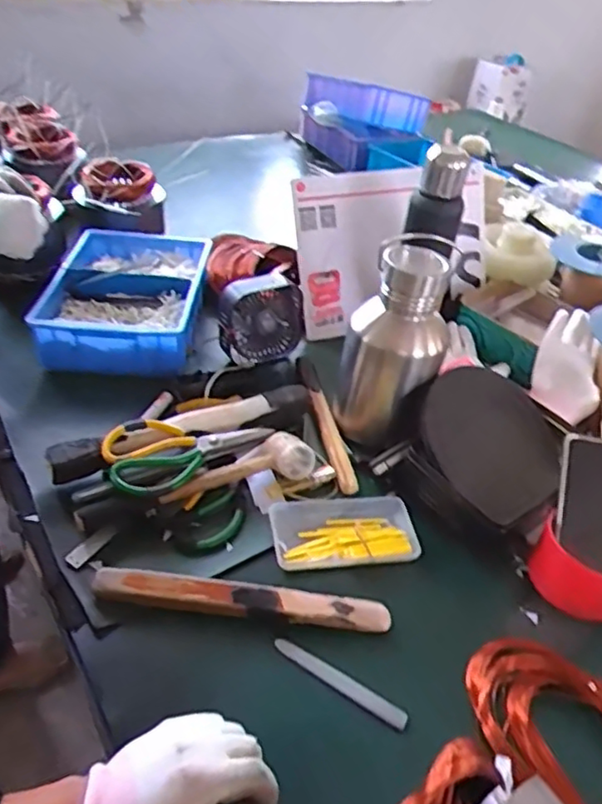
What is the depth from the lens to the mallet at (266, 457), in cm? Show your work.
Edge pixels: (159, 498), (313, 471)
Physical size parallel to the image plane ~ 17.4 cm
Apparent size = sqrt((313 - 159)**2 + (498 - 471)**2) = 156 px
Focal length ~ 630 px
Depth = focal length * physical size / apparent size = 630 * 17.4 / 156 = 70.3 cm
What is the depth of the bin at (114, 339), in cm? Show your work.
Edge pixels: (25, 317), (197, 317)
Physical size parallel to the image plane ~ 25.9 cm
Apparent size = 197 - 25 = 172 px
Depth = focal length * physical size / apparent size = 630 * 25.9 / 172 = 94.9 cm
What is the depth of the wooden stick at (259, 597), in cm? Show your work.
Edge pixels: (91, 582), (391, 620)
Physical size parallel to the image plane ~ 28.8 cm
Apparent size = sqrt((391 - 91)**2 + (620 - 582)**2) = 302 px
Depth = focal length * physical size / apparent size = 630 * 28.8 / 302 = 60.1 cm
